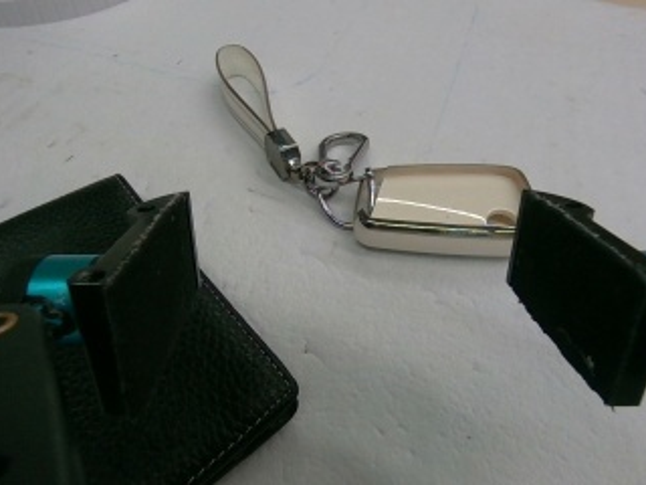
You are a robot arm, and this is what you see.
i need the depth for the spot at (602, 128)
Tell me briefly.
217 mm from the camera.
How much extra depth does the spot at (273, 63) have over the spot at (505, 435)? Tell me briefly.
By about 118 mm.
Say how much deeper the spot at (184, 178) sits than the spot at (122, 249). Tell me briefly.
My estimate is 106 mm.
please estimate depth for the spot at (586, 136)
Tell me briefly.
That's 212 mm.
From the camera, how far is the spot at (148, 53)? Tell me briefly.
The camera is 247 mm from the spot at (148, 53).
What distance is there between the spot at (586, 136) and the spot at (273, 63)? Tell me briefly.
That's roughly 165 mm.
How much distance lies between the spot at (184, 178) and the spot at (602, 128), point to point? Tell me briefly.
I'd say 202 mm.
